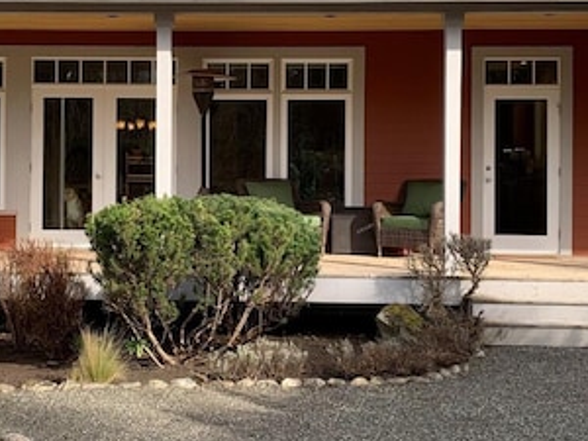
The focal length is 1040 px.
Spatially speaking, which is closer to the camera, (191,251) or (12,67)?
(191,251)

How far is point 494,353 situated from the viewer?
9010mm

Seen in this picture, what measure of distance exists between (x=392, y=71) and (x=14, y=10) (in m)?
4.54

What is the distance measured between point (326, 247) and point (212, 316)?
125 inches

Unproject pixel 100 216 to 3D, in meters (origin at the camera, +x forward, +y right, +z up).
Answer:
(8.22, -1.53, 0.03)

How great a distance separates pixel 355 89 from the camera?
483 inches

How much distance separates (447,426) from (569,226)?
6.08 metres

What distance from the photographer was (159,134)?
985 centimetres

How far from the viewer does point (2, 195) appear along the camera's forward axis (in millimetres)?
12153

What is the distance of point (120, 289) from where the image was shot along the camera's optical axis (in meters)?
8.14

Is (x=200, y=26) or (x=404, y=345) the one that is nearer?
(x=404, y=345)

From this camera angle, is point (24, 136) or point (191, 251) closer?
point (191, 251)

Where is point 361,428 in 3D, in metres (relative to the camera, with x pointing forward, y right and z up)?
(6.60, 0.42, -1.29)

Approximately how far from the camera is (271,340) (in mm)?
9803

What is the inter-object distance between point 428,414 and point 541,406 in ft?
2.83

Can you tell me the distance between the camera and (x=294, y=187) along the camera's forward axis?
1234cm

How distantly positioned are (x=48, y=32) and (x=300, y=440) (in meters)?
7.36

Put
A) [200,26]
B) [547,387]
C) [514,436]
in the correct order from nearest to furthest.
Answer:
[514,436] < [547,387] < [200,26]

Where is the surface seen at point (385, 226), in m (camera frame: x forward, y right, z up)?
(11.25, 0.97, -0.06)

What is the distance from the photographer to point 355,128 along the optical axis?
484 inches

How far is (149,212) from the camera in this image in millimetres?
8089

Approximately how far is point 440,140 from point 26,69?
494cm

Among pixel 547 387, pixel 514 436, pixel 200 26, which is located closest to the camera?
pixel 514 436
